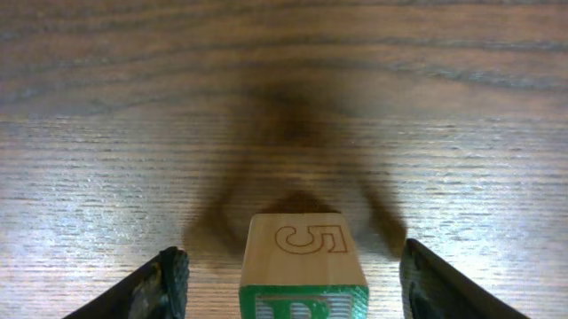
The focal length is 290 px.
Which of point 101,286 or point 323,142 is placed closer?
point 323,142

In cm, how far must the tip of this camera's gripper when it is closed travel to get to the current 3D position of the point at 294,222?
1.7

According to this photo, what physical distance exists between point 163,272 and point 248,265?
0.090 ft

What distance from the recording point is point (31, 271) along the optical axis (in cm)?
10.1

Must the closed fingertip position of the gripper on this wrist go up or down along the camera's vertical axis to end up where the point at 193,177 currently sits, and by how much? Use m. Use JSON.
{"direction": "up", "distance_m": 0.028}

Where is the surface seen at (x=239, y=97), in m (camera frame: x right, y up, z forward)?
(-0.012, 0.017, 0.079)

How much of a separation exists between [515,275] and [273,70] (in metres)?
0.110

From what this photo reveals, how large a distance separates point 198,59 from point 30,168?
63 mm

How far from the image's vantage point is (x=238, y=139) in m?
0.083

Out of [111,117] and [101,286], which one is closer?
[111,117]

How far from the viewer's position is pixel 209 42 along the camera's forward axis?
7.4 centimetres

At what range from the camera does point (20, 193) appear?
9.0 cm

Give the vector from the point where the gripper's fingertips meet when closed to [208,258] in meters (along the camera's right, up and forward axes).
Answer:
(-0.025, 0.000, 0.004)

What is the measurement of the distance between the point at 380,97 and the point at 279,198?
4.2 cm

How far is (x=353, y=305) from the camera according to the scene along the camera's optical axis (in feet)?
0.221

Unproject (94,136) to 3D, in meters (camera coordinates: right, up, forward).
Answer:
(-0.055, 0.007, 0.083)

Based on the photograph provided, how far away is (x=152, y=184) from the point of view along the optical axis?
3.50 inches

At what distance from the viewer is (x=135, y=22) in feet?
0.236

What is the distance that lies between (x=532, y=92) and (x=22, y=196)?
0.155 m

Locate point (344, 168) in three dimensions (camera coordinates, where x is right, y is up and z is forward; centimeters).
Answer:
(1.8, -0.3, 8.7)

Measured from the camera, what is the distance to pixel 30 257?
0.325 feet

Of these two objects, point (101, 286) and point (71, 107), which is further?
point (101, 286)

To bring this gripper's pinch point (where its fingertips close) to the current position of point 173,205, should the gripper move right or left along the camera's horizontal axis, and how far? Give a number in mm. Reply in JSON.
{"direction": "left", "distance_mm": 34}

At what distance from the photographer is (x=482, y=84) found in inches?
3.05

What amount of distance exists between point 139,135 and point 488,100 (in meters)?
0.099
